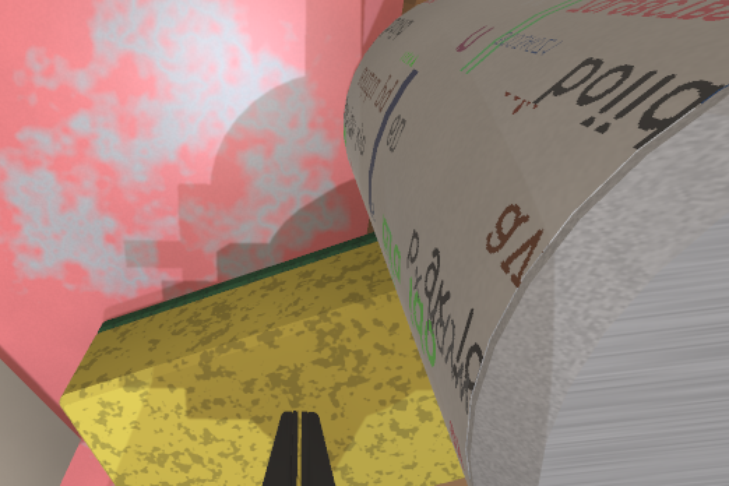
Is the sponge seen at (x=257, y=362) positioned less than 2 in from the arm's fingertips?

yes

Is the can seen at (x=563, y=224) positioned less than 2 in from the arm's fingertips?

no

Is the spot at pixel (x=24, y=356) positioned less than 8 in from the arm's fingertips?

yes

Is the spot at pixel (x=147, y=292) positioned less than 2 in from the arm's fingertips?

no

